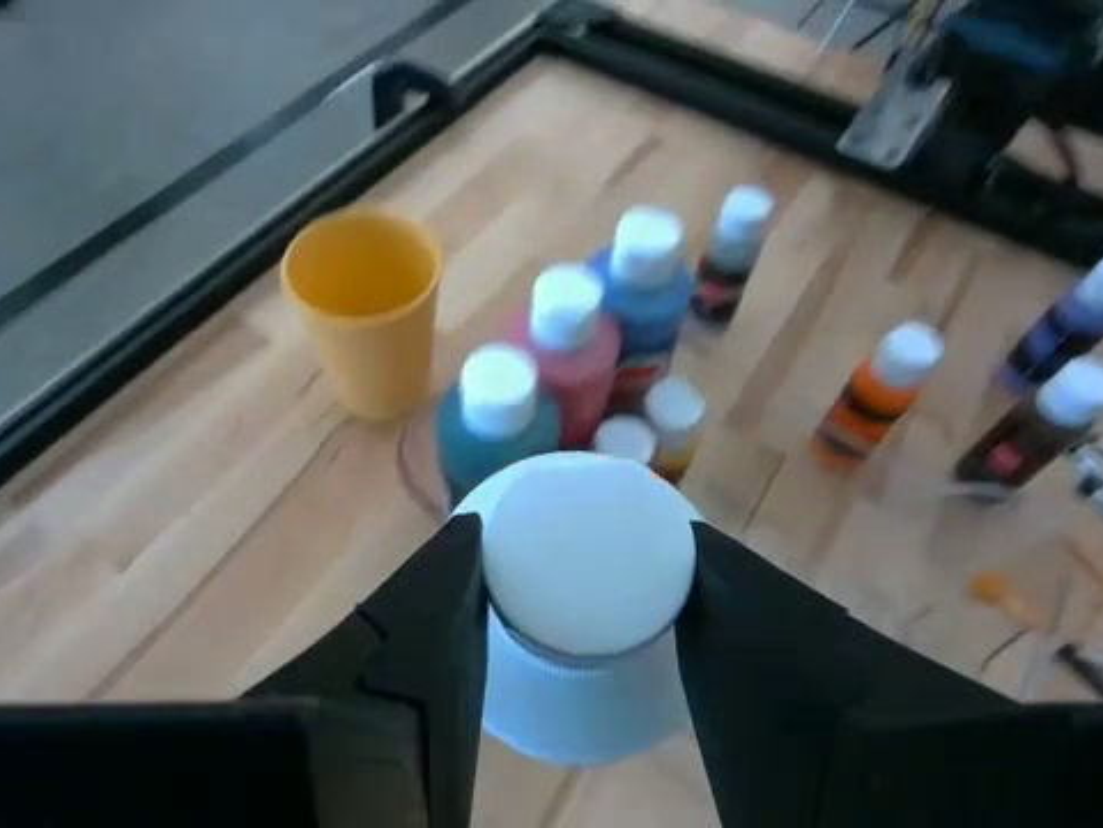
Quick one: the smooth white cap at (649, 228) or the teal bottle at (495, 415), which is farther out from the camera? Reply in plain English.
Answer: The smooth white cap sits farther back.
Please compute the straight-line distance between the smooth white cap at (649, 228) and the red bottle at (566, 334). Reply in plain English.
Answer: 6.0 cm
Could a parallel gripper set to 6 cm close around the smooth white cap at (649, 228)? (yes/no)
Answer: Yes.
